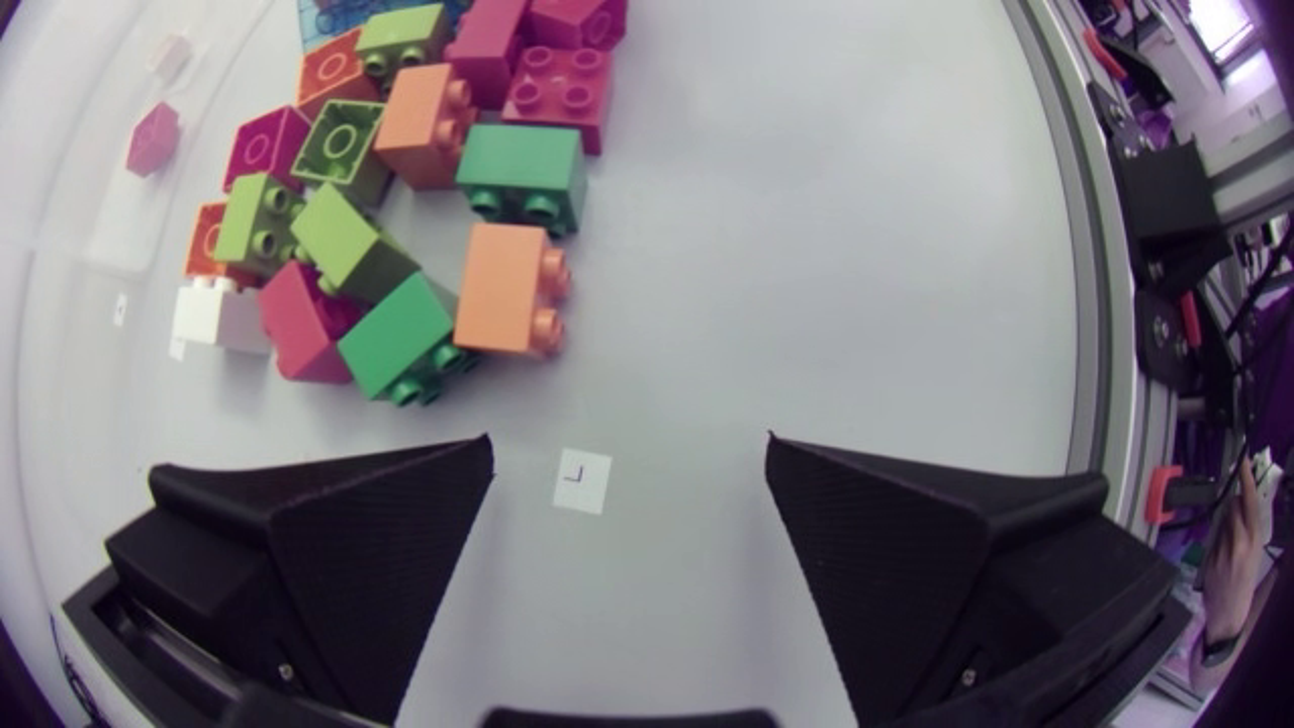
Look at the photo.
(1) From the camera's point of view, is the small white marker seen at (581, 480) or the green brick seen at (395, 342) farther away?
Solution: It would be the small white marker.
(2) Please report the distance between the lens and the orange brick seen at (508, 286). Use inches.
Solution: Estimated at 4.3 inches.
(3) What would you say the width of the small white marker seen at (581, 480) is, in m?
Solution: Something like 0.016 metres.
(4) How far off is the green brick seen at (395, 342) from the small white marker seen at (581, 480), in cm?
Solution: I get 6.7 centimetres.
